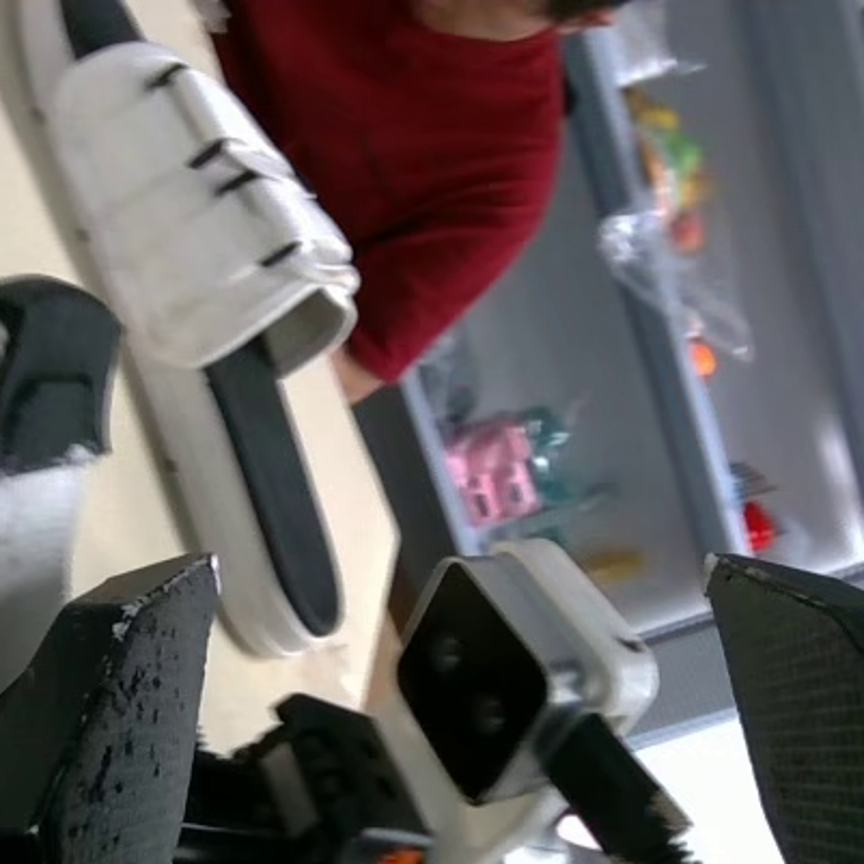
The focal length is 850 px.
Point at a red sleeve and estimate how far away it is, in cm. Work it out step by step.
Pixel: (425, 270)
Edges: (414, 227), (479, 295)
Apparent span = √((479 - 414)² + (295 - 227)²) = 94 px
Real span ≈ 10.2 cm
Distance from the camera = focal length × real span / apparent span = 850 × 10.2 / 94 = 92.2 cm
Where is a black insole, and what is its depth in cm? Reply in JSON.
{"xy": [244, 386], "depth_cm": 34.0}
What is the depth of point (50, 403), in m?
0.097
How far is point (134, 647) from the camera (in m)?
0.075
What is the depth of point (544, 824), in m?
0.182
